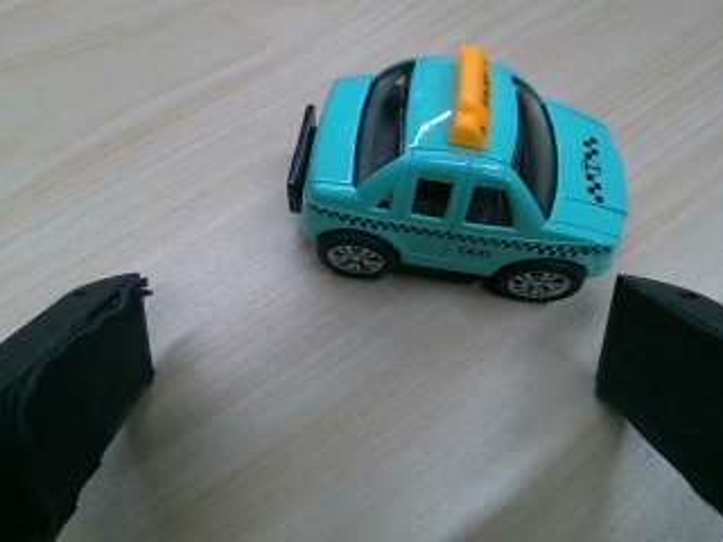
What is the distance between the camera and the spot at (407, 371)?
10.1cm.
What is the distance between the camera and the teal toy taxi at pixel (462, 179)?
8.8cm.
What is the distance between the camera and the spot at (615, 339)?
8.5cm.
What is the distance between the camera and the spot at (161, 382)?
9.7cm.
What is the distance between the camera and the spot at (100, 427)?
7.0cm.
What is the distance between the camera and the spot at (457, 109)?
8.6cm.
Please tell me the depth of the spot at (303, 134) as seen from the camera.
10.9cm.
How far is the spot at (229, 190) from me, looking through this camera?
11.8cm.
